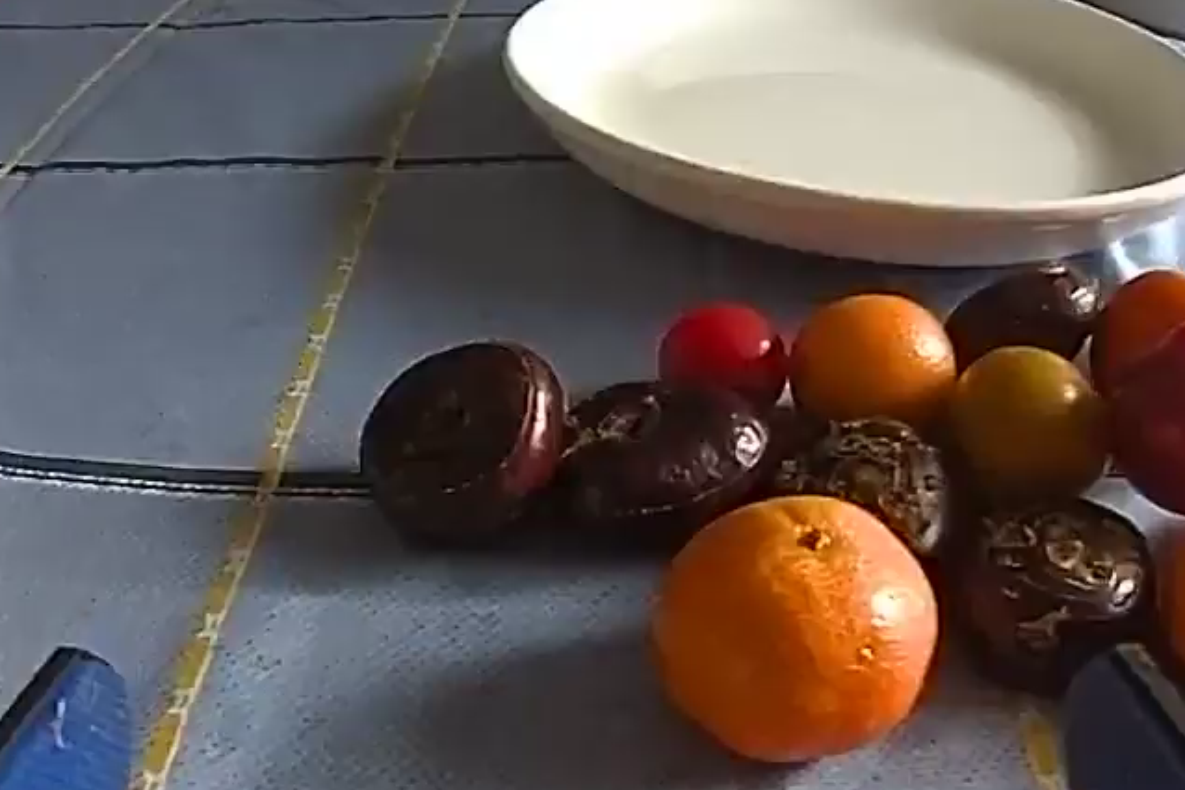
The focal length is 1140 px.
<question>Would the bright orange at <794, 627> survive a crop that discards the right half of the image?</question>
<answer>no</answer>
<question>If a hook dragged the bright orange at <794, 627> horizontally until it reached the nearer side edge of the picture, would it move left or right?</question>
<answer>right</answer>
